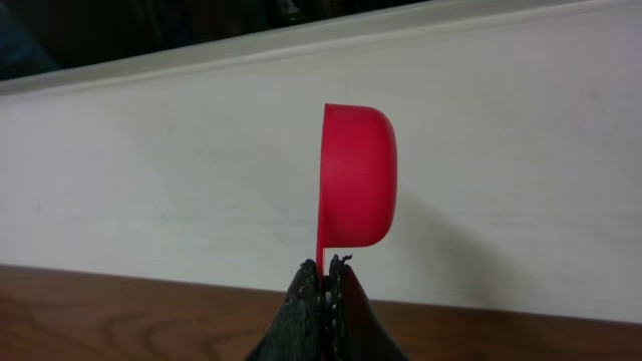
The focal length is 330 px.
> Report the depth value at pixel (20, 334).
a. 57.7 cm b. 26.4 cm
a.
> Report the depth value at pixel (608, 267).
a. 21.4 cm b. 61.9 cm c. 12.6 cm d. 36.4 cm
d.
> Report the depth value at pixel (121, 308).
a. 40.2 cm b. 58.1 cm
b.
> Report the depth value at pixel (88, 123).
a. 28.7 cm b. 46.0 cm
b.
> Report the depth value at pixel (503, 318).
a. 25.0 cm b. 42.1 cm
b.
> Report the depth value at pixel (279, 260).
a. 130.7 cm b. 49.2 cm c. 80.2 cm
b.
